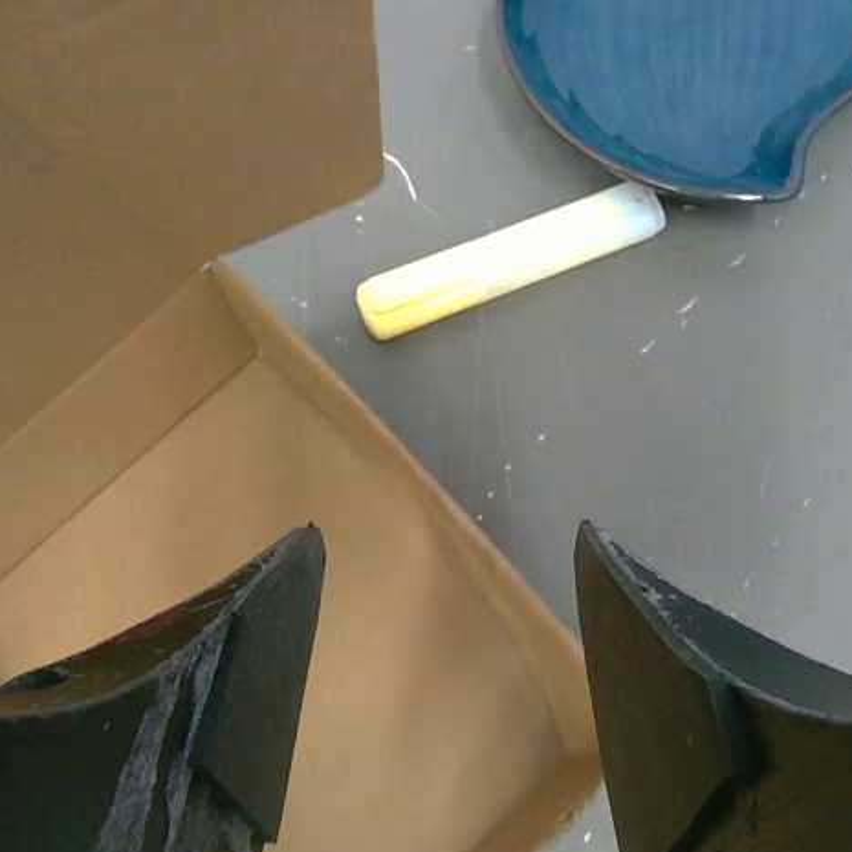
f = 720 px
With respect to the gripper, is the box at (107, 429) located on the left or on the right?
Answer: I'd say left.
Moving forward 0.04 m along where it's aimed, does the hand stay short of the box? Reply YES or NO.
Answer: YES
